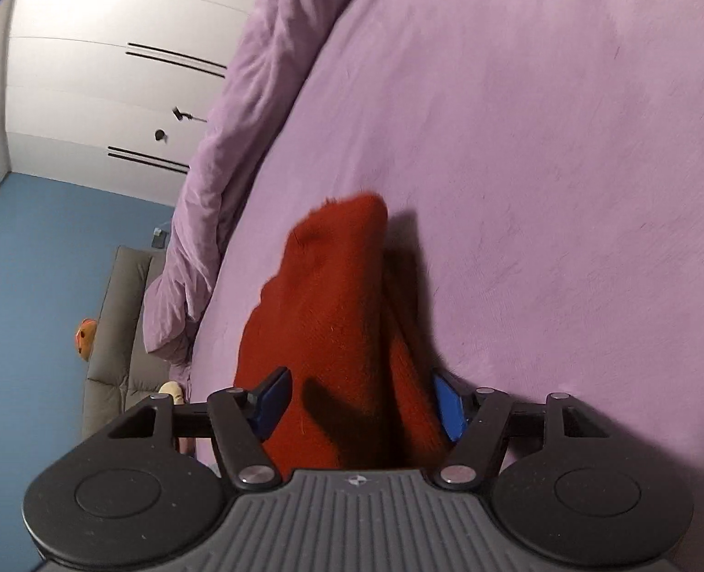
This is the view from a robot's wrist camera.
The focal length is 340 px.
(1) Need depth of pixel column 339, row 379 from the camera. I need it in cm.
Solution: 13.4 centimetres
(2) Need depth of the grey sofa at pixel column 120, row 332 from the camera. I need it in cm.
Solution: 153.8 centimetres
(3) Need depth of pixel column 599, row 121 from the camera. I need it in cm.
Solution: 8.9 centimetres
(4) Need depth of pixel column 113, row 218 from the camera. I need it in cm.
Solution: 210.1 centimetres
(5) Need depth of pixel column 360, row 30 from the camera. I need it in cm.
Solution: 33.6 centimetres
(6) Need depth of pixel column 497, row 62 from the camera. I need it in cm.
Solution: 13.6 centimetres
